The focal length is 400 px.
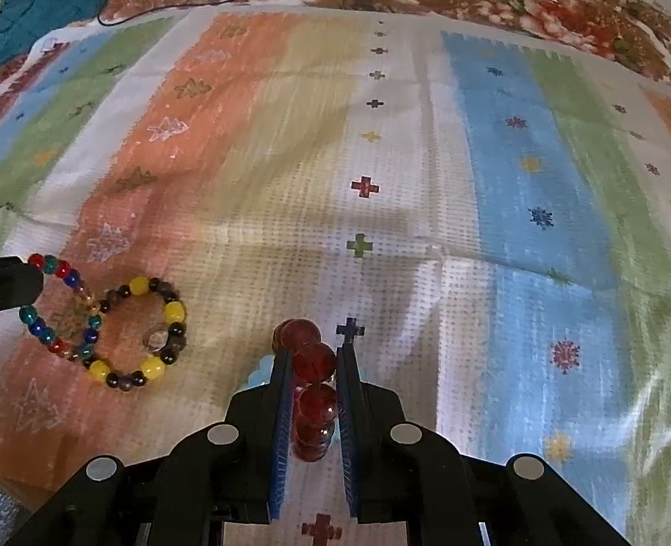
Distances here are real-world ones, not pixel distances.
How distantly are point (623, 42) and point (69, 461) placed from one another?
2.982 feet

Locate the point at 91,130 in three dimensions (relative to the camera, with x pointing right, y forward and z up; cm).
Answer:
(-25.4, 33.7, 14.8)

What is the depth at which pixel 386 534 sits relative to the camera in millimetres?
165

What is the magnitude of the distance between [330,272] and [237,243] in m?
0.068

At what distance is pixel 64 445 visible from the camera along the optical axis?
0.184 meters

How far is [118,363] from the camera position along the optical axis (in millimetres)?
219

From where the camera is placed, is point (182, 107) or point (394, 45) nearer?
point (182, 107)

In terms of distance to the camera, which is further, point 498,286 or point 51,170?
point 51,170

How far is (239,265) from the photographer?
25.5 centimetres

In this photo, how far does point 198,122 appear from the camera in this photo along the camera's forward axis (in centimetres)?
33.9

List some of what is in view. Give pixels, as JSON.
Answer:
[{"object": "multicolour bracelet", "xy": [61, 311]}]

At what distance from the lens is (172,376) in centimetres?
21.6

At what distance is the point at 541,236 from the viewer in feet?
0.888

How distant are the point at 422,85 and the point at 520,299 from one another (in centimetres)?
25.1

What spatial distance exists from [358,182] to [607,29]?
0.632 meters

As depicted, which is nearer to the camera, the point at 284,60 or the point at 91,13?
the point at 284,60

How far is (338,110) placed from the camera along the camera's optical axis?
343mm

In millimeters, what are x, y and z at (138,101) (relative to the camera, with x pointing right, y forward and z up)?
(-211, 360, 185)
